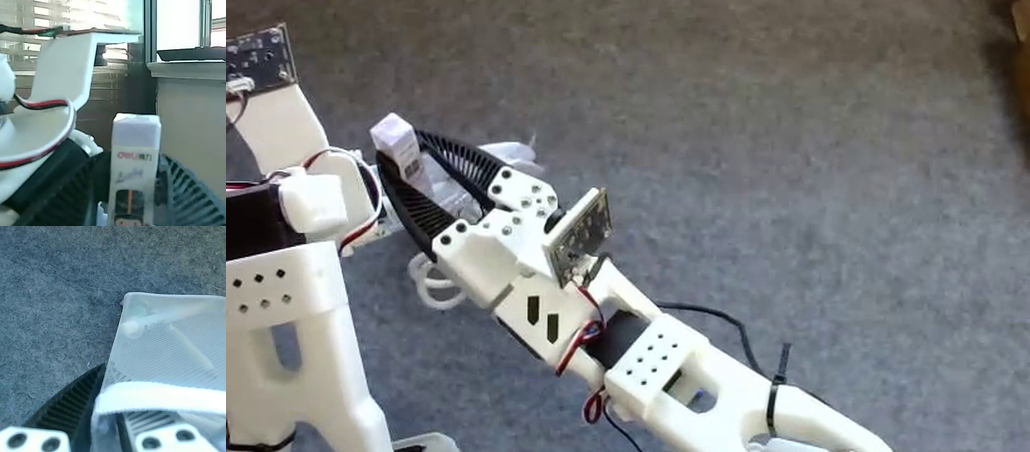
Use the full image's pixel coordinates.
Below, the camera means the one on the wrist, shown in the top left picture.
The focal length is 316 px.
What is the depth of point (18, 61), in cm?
58.2
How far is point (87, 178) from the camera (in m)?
0.11
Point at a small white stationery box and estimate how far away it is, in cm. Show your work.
Position in the image: (134, 177)
Endpoints: (109, 190), (154, 193)
Span in pixels = sqrt((154 - 109)^2 + (193 - 190)^2) = 45 px
Real span ≈ 1.6 cm
Depth = focal length * real span / span in pixels = 316 * 1.6 / 45 = 11.2 cm
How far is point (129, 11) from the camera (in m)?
0.71
